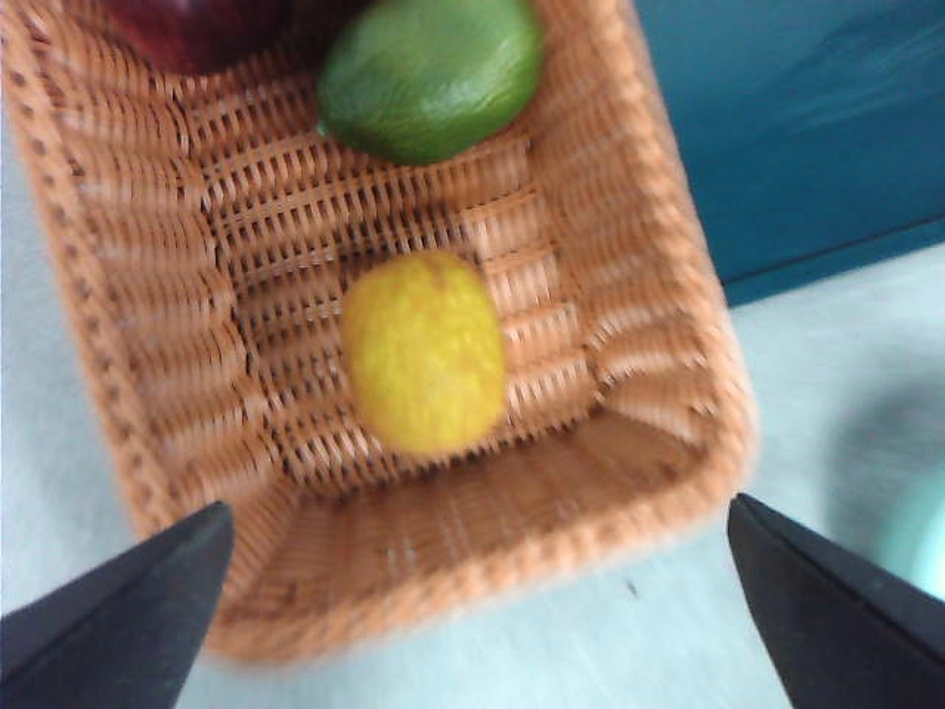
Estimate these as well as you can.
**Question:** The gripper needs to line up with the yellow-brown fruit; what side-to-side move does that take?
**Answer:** 2.0 cm left.

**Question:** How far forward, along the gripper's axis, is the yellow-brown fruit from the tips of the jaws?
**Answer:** 10.4 cm.

